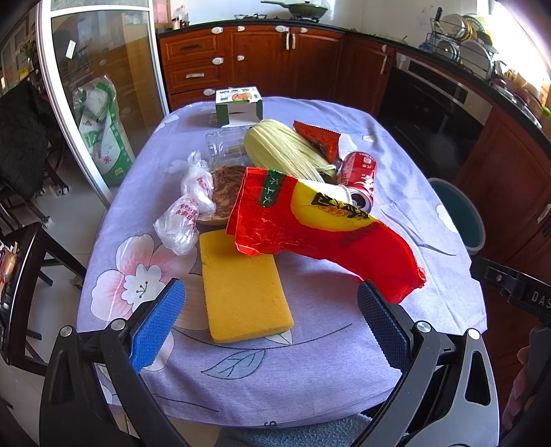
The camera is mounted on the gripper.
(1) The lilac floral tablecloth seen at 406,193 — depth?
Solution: approximately 0.311 m
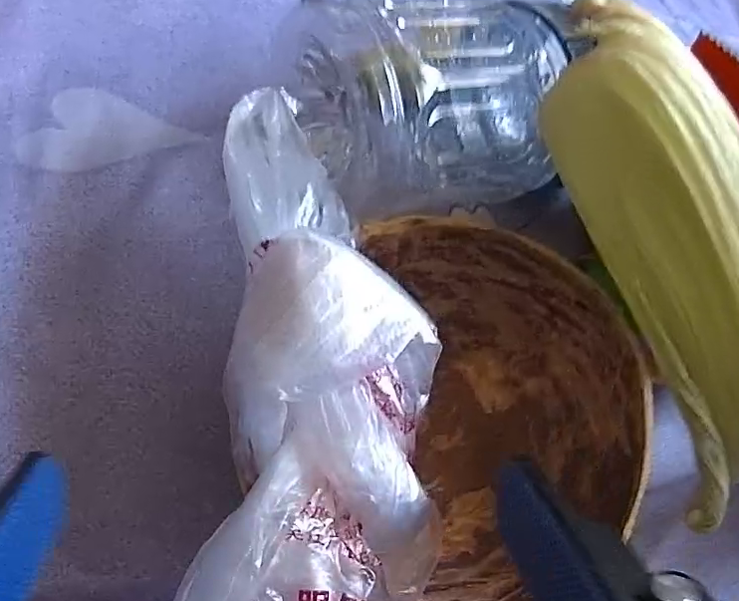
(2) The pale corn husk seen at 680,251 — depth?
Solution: approximately 0.138 m
